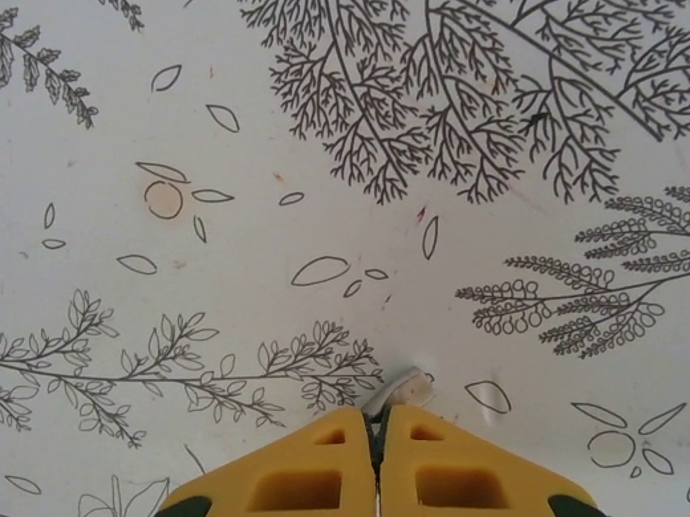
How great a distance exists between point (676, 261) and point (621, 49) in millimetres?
36

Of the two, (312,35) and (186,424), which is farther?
(186,424)

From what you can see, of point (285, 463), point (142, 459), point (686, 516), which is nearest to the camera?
point (285, 463)

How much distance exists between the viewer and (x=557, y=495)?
2.44 inches

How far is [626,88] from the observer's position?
78 mm

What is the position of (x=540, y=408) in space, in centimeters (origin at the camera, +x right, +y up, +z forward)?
(3.6, -2.8, 9.4)

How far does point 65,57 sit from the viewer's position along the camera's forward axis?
9.5 centimetres

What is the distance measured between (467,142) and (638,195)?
29 millimetres

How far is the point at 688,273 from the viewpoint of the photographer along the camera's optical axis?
0.08m

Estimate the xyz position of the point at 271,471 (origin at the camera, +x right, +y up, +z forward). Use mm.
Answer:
(-10, -28, 71)

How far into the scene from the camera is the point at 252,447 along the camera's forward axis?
10.8 centimetres

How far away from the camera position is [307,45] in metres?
0.09

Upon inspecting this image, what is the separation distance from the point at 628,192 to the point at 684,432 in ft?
0.15

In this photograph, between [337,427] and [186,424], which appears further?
[186,424]

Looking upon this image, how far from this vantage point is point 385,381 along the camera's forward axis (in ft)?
0.32

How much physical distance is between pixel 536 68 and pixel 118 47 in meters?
0.07

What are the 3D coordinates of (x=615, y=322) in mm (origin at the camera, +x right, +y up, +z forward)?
(47, -11, 87)

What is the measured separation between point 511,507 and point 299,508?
0.097ft

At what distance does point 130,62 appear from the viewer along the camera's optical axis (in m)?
0.09

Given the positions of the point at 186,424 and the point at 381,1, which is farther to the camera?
the point at 186,424

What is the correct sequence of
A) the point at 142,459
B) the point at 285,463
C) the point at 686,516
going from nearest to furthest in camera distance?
the point at 285,463 < the point at 686,516 < the point at 142,459

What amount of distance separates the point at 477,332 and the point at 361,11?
5.8 centimetres

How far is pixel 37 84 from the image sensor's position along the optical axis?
0.10m
